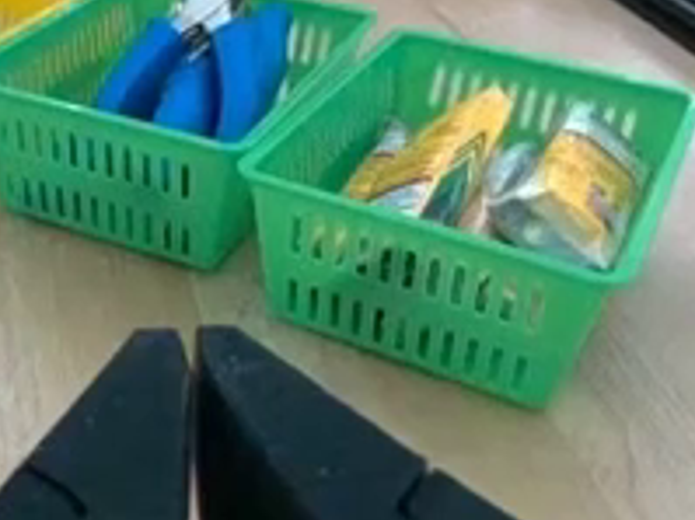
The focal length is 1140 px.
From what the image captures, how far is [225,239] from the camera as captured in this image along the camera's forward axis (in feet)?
1.276

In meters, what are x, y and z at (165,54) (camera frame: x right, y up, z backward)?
(-0.067, 0.076, -0.410)

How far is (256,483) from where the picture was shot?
8.2cm

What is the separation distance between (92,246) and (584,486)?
0.177 metres

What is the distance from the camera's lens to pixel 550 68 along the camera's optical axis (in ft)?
1.458

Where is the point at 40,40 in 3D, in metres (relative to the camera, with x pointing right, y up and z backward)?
(-0.118, 0.085, -0.422)

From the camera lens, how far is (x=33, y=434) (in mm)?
310

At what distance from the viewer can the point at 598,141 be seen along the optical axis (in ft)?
1.359

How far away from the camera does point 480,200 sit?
1.218 feet

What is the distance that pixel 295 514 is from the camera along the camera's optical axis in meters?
0.073

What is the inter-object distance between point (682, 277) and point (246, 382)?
36.8 centimetres

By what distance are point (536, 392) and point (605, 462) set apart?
0.084ft

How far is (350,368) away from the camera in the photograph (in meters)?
0.361

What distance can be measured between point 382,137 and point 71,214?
0.121 m

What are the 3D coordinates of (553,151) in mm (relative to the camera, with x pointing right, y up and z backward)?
(65, 37, -400)

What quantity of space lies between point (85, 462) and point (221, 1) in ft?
1.213

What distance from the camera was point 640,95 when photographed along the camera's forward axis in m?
0.435

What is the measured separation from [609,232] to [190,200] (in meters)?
0.128
